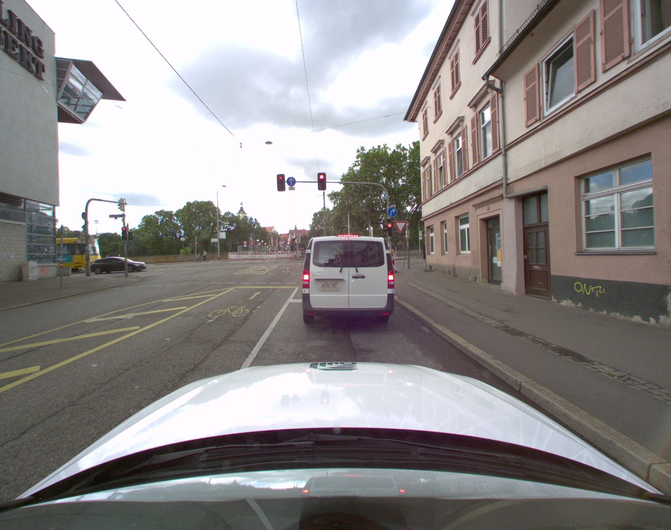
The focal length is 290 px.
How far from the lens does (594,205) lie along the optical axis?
6.64m

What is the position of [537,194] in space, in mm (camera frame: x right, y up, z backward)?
(5848, 2014, -8376)

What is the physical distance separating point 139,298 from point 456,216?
13.7m

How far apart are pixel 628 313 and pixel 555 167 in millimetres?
3761

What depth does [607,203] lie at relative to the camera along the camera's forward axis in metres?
6.31

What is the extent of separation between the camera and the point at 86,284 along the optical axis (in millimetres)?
14772

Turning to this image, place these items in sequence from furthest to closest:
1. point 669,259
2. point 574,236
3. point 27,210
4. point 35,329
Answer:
point 27,210 > point 574,236 > point 35,329 > point 669,259

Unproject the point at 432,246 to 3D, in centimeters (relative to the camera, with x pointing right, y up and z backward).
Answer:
(633, 121, -1899)

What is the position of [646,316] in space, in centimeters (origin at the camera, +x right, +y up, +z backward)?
(576, -93, -550)

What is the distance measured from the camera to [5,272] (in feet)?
49.6

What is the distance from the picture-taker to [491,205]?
34.3 ft

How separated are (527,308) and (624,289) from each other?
5.83 ft

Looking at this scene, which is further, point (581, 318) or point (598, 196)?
point (598, 196)

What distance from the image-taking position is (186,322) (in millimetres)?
6319

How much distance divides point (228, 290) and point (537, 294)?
10353mm

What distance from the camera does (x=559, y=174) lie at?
7.27 m

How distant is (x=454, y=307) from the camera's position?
295 inches

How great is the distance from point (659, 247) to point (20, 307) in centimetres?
1693

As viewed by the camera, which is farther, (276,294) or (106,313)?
(276,294)

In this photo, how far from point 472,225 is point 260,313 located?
30.9ft

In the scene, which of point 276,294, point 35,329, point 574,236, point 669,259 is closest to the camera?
point 669,259

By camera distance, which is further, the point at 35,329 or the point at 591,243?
the point at 591,243

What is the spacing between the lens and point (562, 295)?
7491 millimetres
